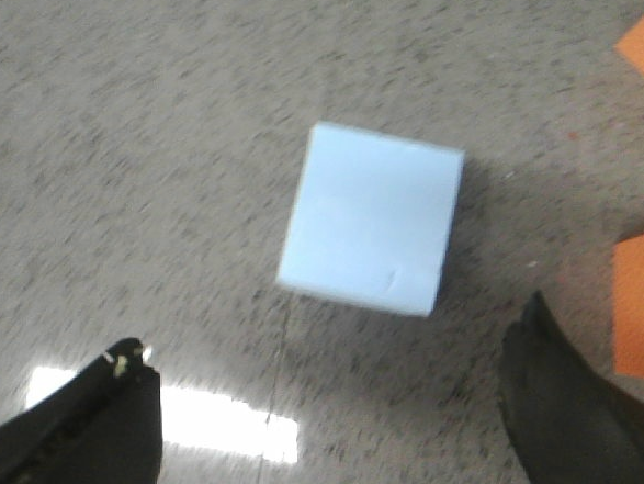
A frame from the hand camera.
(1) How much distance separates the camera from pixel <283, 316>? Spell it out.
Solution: Twenty-six centimetres
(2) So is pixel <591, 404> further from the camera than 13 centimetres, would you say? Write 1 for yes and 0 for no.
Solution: 0
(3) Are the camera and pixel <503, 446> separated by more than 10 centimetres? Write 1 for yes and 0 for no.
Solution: 1
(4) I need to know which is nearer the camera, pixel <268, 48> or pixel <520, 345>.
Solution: Pixel <520, 345>
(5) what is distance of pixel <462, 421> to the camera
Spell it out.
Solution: Twenty-five centimetres
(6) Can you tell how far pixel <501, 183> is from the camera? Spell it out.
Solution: Twenty-seven centimetres
